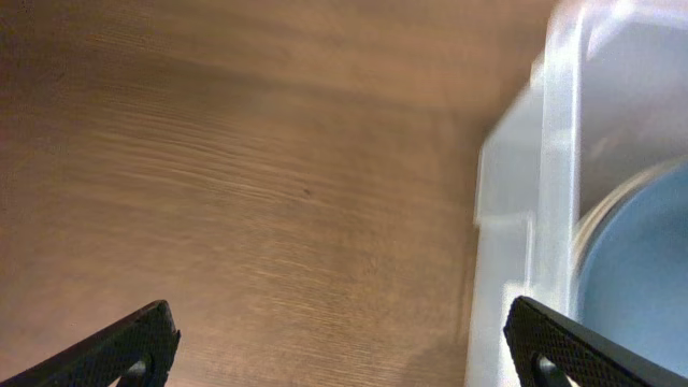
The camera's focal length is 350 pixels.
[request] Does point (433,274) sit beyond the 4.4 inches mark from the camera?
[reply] Yep
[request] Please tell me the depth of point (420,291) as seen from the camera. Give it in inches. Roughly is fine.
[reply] 10 inches
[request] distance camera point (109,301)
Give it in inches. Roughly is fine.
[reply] 10 inches
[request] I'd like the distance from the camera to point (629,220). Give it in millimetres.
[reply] 220 millimetres
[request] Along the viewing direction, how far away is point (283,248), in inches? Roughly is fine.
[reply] 11 inches
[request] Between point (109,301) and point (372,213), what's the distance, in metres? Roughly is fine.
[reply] 0.21 metres
